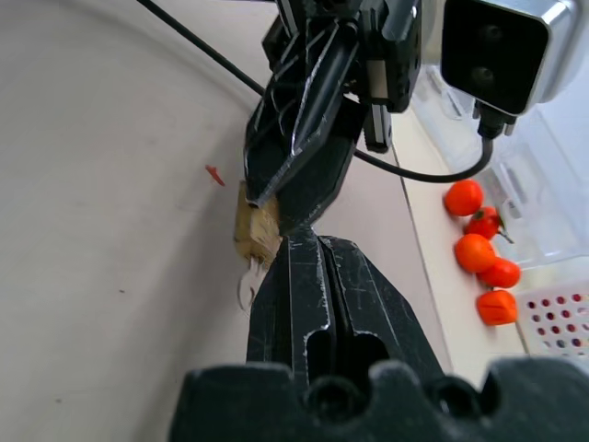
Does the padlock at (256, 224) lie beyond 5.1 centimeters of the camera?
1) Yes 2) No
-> 1)
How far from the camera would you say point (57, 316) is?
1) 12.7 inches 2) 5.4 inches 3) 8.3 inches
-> 2)
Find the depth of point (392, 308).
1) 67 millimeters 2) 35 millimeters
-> 1)
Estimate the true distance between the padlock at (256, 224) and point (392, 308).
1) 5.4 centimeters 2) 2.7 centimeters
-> 1)
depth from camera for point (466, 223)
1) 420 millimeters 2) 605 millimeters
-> 1)
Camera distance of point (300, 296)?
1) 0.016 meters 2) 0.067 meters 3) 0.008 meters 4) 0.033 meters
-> 2)
